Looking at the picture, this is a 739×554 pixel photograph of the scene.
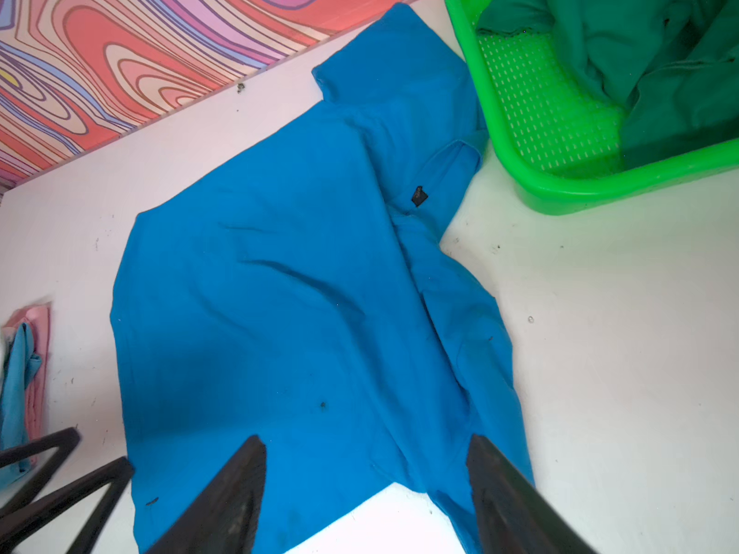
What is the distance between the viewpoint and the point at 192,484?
1.081 ft

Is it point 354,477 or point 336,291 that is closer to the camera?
point 354,477

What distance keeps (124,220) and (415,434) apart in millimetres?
536

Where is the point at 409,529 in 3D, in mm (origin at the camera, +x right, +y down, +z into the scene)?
(34, 202, 265)

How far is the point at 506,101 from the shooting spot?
351 mm

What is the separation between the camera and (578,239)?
0.294 meters

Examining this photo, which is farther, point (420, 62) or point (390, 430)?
point (420, 62)

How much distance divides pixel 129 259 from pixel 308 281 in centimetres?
30.6

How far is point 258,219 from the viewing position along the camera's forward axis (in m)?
0.407

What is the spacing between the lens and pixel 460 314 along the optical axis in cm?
29.6

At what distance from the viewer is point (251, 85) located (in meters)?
0.503

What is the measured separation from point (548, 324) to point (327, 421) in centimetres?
22.5

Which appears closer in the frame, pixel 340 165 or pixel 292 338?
pixel 292 338

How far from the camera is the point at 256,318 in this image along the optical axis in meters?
0.365

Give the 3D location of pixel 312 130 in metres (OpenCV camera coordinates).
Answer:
(-0.080, -0.191, 0.432)

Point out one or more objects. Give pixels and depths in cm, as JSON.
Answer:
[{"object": "dark green t-shirt", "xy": [681, 72], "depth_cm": 27.4}]

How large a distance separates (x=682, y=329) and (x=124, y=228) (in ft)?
2.282

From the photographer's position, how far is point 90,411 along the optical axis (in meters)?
0.398
